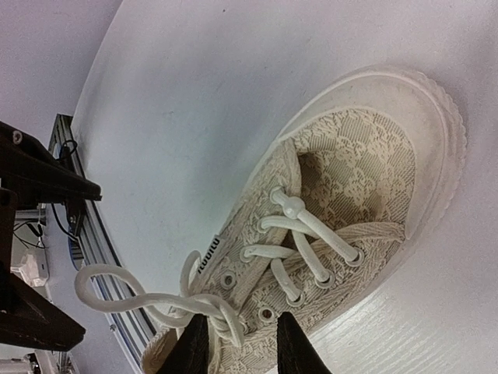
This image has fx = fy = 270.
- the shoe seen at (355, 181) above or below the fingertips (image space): above
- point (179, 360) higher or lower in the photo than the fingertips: lower
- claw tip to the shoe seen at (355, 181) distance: 8 centimeters
